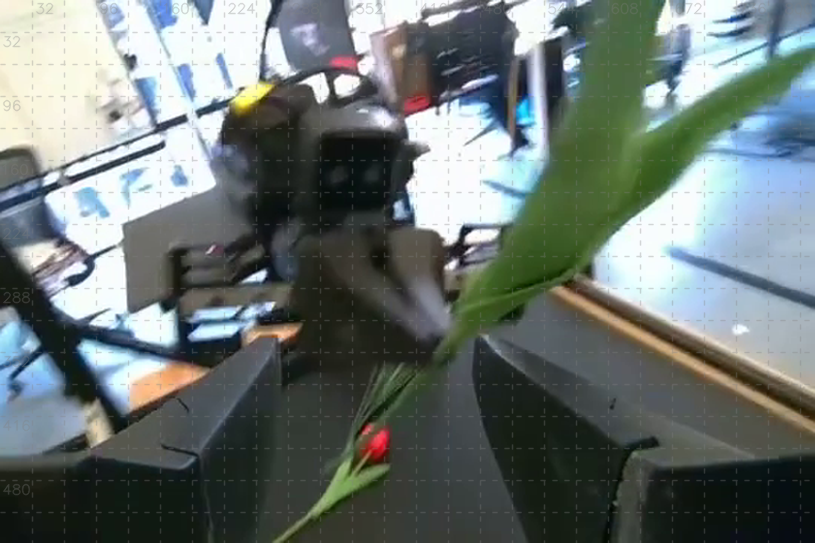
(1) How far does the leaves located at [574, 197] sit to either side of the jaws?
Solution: right 3.5 cm
